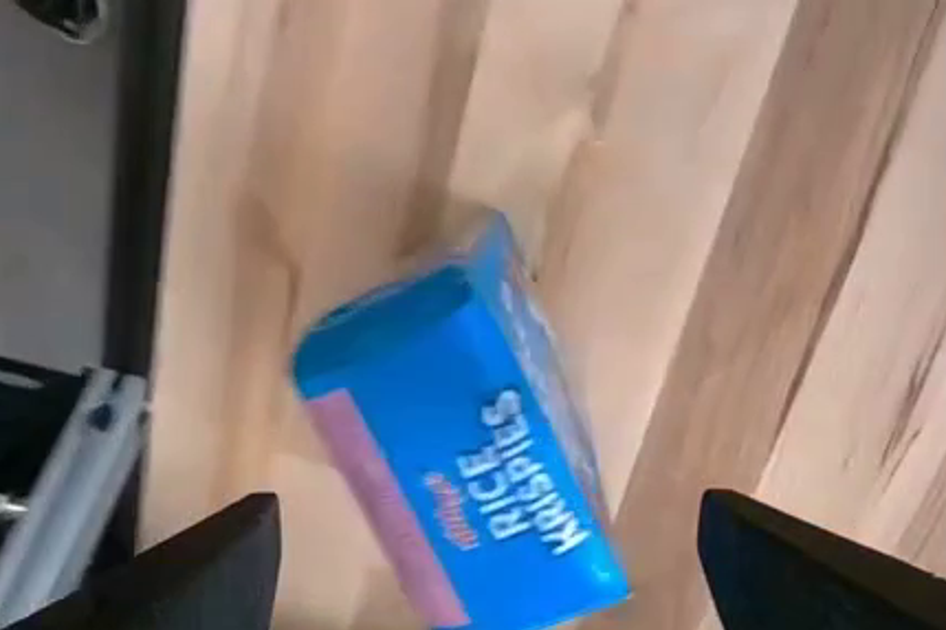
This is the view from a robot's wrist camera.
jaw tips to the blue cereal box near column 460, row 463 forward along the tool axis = 2.2 centimetres
